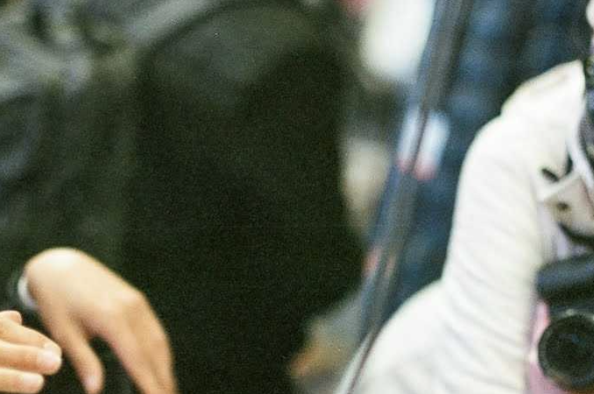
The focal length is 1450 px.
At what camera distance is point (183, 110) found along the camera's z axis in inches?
87.6

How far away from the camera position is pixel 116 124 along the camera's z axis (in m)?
2.16

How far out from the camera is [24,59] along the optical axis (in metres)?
2.06

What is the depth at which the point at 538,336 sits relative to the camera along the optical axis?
91.5 inches

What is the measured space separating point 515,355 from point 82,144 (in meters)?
0.77

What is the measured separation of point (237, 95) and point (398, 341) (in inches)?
20.6

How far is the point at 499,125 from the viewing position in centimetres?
242

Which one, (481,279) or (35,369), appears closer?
(35,369)

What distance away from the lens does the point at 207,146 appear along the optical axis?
88.9 inches

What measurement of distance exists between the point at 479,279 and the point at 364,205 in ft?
0.76

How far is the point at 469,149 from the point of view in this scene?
2.51m

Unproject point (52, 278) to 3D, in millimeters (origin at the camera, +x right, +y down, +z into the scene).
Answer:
(-347, 116, 2048)

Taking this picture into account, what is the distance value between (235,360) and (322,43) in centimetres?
54

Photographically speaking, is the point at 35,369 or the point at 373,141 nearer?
the point at 35,369

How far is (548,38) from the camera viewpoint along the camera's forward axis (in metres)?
2.57

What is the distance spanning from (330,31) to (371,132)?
7.1 inches

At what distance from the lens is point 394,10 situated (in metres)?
2.44

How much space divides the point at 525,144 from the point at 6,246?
2.79 ft

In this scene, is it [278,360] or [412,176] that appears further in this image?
[278,360]

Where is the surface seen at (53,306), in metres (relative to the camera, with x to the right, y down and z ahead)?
(-0.34, 0.15, 2.04)

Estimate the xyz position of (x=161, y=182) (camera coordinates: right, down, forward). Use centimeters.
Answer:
(-21, -2, 222)
